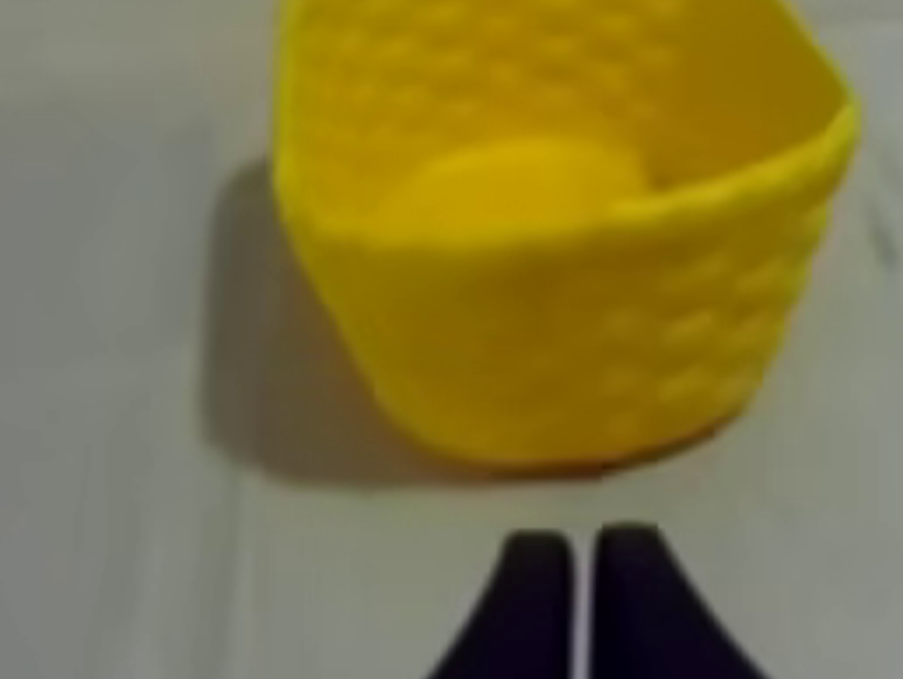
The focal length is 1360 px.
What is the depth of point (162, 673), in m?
0.41
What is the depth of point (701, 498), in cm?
45.6
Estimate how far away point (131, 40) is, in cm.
69.0
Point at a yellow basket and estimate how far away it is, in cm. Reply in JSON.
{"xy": [558, 71], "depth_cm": 60.7}
